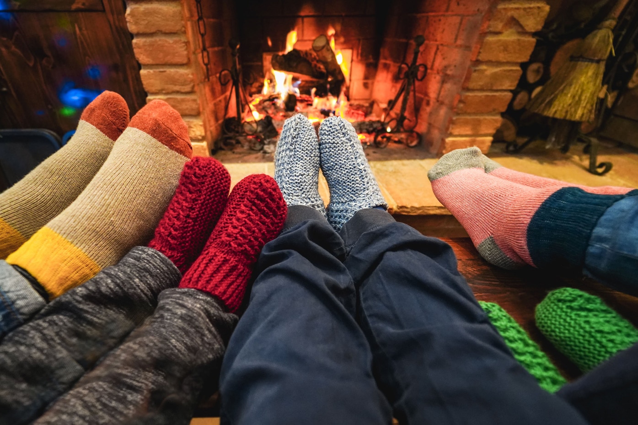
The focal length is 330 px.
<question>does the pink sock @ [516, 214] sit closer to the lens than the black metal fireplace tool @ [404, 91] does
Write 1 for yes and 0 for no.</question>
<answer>1</answer>
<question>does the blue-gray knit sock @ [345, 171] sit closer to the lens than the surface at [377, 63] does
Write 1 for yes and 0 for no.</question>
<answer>1</answer>
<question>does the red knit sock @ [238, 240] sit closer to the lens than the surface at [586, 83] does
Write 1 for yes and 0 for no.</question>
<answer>1</answer>
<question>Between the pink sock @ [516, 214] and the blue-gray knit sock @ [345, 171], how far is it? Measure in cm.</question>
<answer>About 29.9 centimetres apart.</answer>
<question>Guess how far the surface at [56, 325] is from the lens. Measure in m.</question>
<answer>Around 0.339 metres.</answer>
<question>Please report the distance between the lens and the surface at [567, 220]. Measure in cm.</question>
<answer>The surface at [567, 220] sits about 41.5 centimetres away.</answer>
